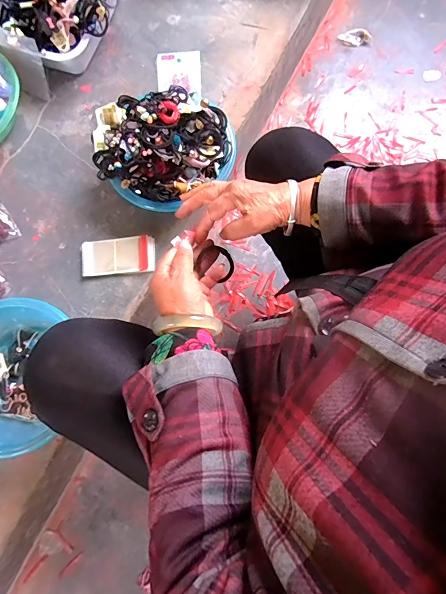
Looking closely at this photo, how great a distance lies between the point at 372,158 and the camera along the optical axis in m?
0.87

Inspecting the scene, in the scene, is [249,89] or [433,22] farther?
[433,22]

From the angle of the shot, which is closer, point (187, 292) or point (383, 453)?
point (383, 453)

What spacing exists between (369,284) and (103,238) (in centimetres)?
50.7

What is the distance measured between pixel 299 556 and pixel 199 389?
165mm

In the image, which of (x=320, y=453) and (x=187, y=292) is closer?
(x=320, y=453)

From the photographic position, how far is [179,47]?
0.72 meters

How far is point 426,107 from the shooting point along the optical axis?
89.1 cm

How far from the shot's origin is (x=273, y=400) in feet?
1.02

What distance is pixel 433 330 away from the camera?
193mm

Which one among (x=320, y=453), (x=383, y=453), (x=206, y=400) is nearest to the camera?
(x=383, y=453)

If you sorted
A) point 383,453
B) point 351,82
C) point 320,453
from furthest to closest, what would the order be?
point 351,82, point 320,453, point 383,453

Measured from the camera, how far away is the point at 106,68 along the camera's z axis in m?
0.71

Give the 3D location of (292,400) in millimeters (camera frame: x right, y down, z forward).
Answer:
(46, 68, 241)

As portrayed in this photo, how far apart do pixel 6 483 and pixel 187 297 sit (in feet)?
1.56

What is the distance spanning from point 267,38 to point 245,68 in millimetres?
83

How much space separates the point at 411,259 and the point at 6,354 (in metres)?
0.62

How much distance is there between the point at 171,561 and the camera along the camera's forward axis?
27.2 centimetres

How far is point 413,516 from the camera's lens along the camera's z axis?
158mm

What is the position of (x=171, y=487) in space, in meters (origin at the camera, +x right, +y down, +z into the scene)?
(-0.041, 0.153, 0.303)

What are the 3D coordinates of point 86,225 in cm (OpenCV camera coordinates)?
(-25.3, -13.4, 66.0)

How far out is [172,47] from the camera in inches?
28.25

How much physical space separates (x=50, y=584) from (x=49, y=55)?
3.320 ft
